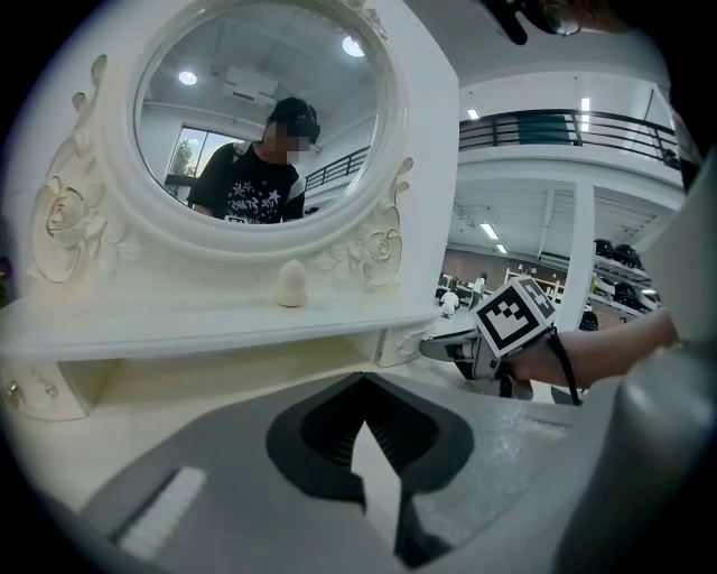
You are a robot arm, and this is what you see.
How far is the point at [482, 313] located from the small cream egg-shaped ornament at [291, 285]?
Approximately 9.0 inches
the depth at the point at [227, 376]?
Approximately 6.5 inches
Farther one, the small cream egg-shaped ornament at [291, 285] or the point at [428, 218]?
The point at [428, 218]
